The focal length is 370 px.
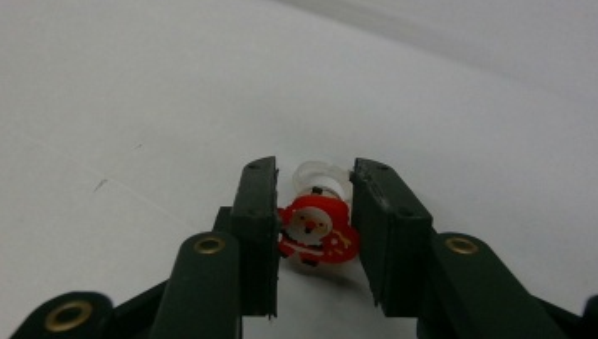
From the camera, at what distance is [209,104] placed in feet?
0.46

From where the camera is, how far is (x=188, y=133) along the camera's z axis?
5.30 inches

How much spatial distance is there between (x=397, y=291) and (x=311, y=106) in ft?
0.27

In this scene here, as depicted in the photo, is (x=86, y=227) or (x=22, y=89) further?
(x=22, y=89)

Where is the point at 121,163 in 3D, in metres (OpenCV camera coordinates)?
(-0.064, -0.002, 0.130)

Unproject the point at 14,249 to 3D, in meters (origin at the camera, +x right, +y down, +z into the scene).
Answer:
(-0.094, 0.026, 0.116)

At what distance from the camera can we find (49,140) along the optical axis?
0.445 feet

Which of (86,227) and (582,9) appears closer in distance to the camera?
(86,227)

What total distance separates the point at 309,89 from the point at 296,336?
3.43 inches

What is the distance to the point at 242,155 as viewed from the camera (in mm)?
130

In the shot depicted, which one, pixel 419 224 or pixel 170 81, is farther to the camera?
pixel 170 81

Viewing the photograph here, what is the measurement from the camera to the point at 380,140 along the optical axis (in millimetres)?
130

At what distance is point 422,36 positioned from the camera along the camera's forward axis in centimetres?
15.2

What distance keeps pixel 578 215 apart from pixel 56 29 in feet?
0.72

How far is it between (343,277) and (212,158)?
0.06m

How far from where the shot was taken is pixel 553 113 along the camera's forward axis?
0.13 meters

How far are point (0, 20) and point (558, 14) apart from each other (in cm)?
25.1

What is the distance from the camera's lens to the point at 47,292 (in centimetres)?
11.0

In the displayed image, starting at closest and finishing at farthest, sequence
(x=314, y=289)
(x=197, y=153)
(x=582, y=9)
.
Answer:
1. (x=314, y=289)
2. (x=197, y=153)
3. (x=582, y=9)

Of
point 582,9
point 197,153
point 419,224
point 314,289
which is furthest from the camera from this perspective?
point 582,9

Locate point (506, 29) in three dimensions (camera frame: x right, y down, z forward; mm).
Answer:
(85, -58, 152)

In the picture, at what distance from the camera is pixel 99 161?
130 millimetres

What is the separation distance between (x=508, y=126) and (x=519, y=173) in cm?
1.8
